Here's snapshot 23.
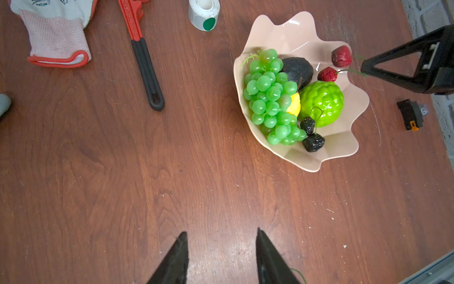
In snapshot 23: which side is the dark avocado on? right
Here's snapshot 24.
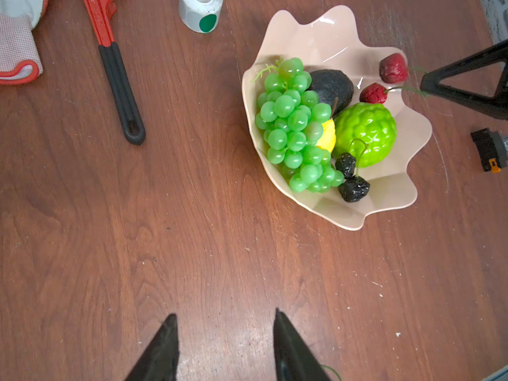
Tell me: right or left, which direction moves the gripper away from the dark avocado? left
